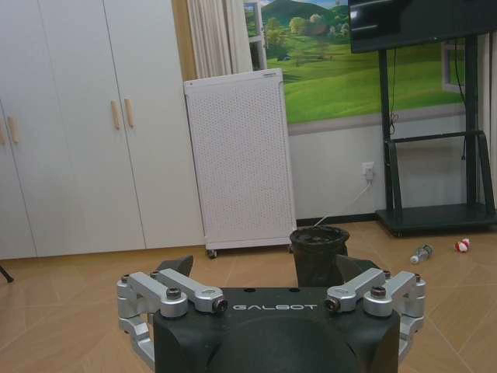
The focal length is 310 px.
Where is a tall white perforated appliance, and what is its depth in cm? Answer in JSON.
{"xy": [237, 113], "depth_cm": 168.6}
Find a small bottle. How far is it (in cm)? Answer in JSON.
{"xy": [423, 252], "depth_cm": 146.3}
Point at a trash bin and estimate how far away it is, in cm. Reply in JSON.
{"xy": [316, 245], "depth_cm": 117.3}
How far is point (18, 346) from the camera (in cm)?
113.4
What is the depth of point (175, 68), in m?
1.712
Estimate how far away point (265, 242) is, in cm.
179.2
